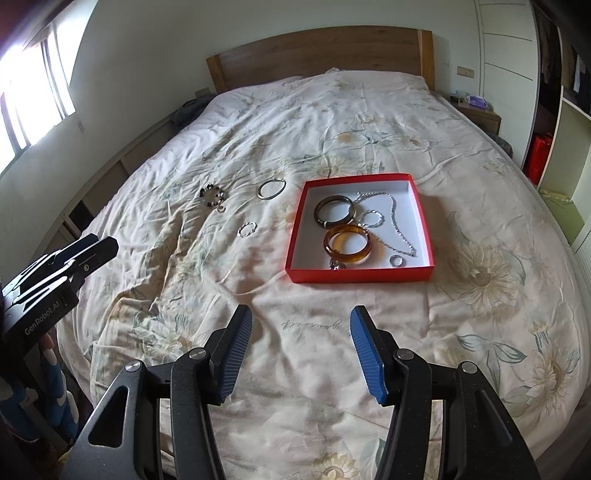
Query: I want to know how far the point at (x=158, y=247) is from the camera. [centimetres]
Result: 42.3cm
Query: How far is the point at (x=205, y=100) from where the picture was taken? [centimetres]
Result: 158.9cm
Query: Checking: how far is the point at (x=411, y=338) from my camera right now? [centimetres]
Result: 24.3cm
Query: Give me the depth of the point at (x=218, y=239). [centimetres]
Result: 43.2cm
